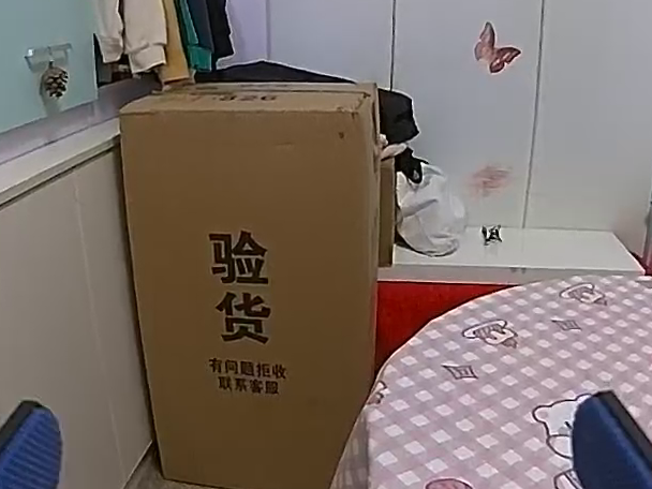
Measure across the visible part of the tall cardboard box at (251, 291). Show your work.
Real size ≈ 45.6 cm
Endpoints: (135, 295), (375, 288)
Size in the image = √((375 - 135)² + (295 - 288)²) = 240 px
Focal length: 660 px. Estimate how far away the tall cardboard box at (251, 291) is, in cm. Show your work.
Distance = focal length · real size / size in the image = 660 · 45.6 / 240 = 125.4 cm
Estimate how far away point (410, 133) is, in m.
1.65
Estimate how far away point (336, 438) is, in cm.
127.7
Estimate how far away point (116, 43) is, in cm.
123.1
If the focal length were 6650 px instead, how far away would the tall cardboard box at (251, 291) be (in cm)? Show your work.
Distance = focal length · real size / size in the image = 6650 · 45.6 / 240 = 1263.5 cm
